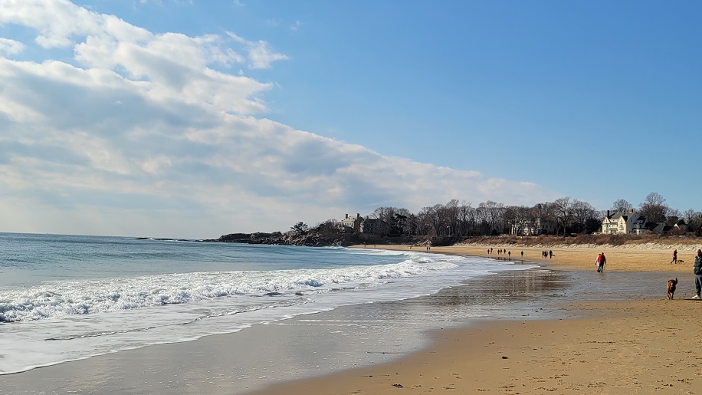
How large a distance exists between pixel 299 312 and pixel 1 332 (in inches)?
271

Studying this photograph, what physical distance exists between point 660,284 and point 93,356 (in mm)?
26169

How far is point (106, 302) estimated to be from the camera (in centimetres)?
1576

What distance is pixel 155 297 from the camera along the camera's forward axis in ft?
57.1

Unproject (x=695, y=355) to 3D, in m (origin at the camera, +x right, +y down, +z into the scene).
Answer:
(5.44, 2.50, 8.59)

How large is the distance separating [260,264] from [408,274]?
17.6 metres

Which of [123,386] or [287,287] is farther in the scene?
[287,287]

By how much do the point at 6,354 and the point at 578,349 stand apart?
9472 mm

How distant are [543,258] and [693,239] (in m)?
27.7

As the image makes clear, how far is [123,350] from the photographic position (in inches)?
371

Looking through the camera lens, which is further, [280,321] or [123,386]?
[280,321]

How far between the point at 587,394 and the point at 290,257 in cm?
6606

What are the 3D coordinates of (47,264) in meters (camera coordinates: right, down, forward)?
(-18.69, 4.15, 33.94)

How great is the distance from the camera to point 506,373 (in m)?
7.69

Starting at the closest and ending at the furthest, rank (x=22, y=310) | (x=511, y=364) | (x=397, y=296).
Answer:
(x=511, y=364)
(x=22, y=310)
(x=397, y=296)

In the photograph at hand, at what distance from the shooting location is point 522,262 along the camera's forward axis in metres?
53.2

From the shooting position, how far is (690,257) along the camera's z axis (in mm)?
60357

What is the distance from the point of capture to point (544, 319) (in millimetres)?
13529

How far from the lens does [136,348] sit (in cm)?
958

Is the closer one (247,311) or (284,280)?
(247,311)

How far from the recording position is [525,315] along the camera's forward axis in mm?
14365

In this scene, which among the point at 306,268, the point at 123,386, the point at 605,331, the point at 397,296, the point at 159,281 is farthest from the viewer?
the point at 306,268

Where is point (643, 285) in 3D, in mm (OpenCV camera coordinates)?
(13591, 4129, 25410)
